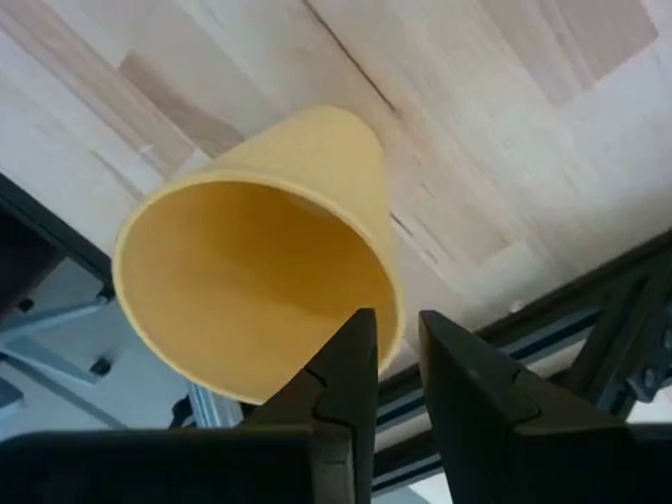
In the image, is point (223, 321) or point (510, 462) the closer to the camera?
point (510, 462)

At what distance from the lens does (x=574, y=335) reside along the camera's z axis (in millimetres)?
218

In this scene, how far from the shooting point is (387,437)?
0.302m

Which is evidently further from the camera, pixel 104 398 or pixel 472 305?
pixel 104 398

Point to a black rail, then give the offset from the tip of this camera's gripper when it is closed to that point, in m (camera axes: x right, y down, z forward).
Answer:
(647, 293), offset (0.116, 0.000, 0.078)

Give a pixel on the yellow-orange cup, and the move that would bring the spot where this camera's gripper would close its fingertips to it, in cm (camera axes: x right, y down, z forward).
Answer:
(255, 252), offset (-4.9, -1.8, 7.4)

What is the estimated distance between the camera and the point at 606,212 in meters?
0.203

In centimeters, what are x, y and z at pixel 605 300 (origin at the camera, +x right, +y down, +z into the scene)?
(12.5, 2.2, 20.4)

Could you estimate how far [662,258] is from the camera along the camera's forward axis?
193 millimetres

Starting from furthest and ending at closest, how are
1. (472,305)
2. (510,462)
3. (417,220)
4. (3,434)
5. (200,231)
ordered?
1. (3,434)
2. (472,305)
3. (417,220)
4. (200,231)
5. (510,462)

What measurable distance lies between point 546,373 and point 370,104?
0.176 metres

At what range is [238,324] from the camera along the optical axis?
160mm

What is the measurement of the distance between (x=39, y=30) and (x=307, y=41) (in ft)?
0.390

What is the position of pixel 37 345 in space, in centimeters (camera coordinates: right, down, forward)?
(-96.0, 30.0, 152.2)

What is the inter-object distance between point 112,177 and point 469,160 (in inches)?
7.03

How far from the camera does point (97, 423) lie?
1844 millimetres

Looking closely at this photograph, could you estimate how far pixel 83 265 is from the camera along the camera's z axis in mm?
274

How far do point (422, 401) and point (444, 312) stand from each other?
58 millimetres

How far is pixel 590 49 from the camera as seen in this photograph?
16.9 cm
